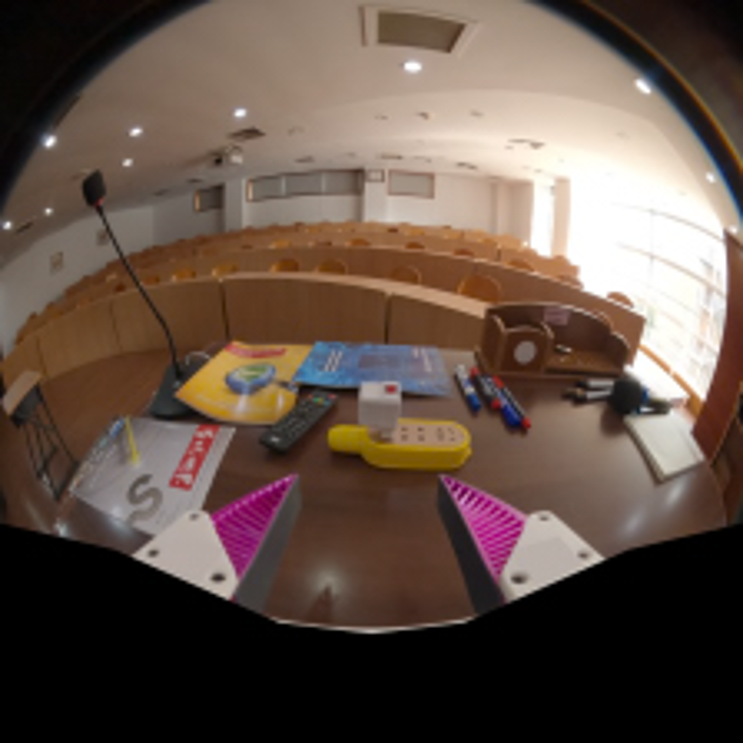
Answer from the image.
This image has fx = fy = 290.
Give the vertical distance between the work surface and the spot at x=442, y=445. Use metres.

It's 0.033 meters up.

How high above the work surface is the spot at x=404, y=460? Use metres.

Its height is 0.016 meters.

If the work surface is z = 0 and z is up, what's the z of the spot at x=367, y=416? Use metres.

Its height is 0.071 meters.

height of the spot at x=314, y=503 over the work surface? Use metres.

It's 0.000 meters up.

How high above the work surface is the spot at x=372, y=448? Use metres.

Its height is 0.028 meters.

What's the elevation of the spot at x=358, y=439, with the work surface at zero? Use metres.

It's 0.028 meters up.

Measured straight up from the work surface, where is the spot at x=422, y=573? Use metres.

It's 0.000 meters up.

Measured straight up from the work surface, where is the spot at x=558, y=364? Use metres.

Its height is 0.035 meters.

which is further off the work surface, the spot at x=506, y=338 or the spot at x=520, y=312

It's the spot at x=520, y=312.

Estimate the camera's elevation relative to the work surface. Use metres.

It's 0.273 meters up.

